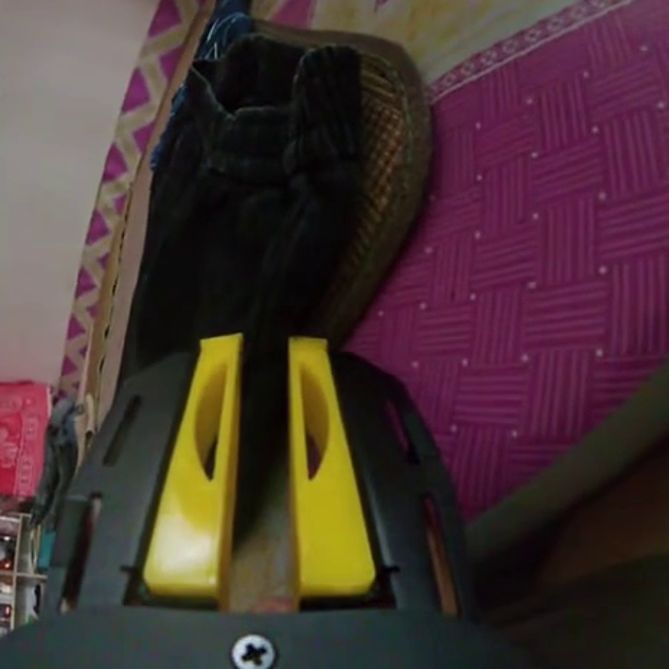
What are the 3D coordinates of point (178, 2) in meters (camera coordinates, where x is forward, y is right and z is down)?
(1.744, -0.799, -1.897)

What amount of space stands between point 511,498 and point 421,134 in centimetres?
17.4

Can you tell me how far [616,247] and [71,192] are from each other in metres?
3.01

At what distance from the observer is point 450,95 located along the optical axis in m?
0.20

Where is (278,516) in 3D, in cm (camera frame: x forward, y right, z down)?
(25.2, -3.4, 12.0)

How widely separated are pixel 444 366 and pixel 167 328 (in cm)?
35.3

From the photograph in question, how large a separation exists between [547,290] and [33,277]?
3.44 m

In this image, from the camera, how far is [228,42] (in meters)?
0.50

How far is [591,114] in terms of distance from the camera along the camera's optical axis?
13.3 centimetres

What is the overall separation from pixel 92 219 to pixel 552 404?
9.955ft

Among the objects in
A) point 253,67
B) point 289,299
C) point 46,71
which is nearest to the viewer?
point 289,299

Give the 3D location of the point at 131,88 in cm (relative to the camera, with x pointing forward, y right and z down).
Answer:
(199.5, -116.3, -150.1)

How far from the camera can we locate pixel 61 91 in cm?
184.2

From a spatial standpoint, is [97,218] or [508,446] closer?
[508,446]

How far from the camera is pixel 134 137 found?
2195mm

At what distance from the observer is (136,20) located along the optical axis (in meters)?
1.75

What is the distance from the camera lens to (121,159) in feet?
7.42

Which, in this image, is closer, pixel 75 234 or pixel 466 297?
pixel 466 297

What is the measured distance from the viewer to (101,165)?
2.26 metres

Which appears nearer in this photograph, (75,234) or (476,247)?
(476,247)

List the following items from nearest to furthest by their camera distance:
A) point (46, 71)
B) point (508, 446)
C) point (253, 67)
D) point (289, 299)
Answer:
point (508, 446), point (289, 299), point (253, 67), point (46, 71)

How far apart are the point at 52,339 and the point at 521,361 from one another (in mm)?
3839

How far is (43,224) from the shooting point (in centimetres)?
235.1
